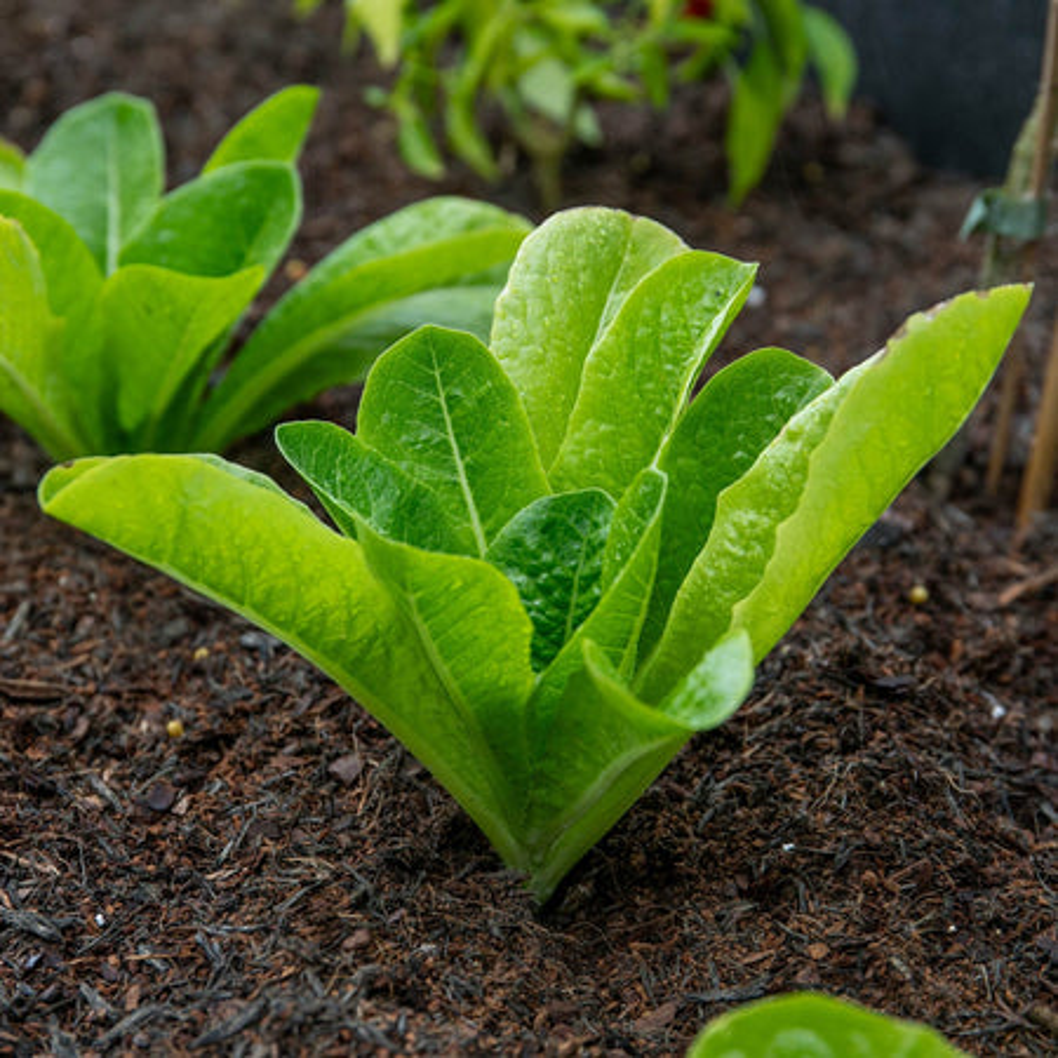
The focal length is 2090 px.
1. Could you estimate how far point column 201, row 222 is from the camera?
675 mm
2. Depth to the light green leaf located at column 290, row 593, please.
499 mm
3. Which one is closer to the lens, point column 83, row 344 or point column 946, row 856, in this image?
point column 946, row 856
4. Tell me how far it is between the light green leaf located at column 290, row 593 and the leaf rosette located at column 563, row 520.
68 mm
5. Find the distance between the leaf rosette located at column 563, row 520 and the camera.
509 mm
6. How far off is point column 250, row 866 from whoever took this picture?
560 mm
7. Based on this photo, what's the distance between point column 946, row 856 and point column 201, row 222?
309 mm
